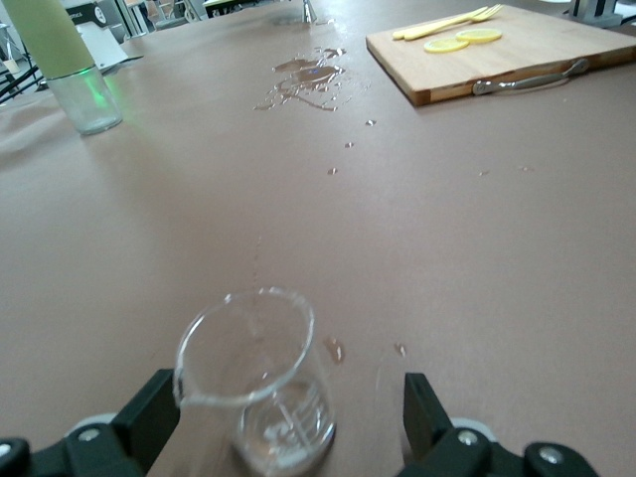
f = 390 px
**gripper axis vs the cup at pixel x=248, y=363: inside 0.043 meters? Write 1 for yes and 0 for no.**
1

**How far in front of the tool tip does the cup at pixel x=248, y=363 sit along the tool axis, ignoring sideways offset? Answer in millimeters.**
Estimated 29 millimeters.

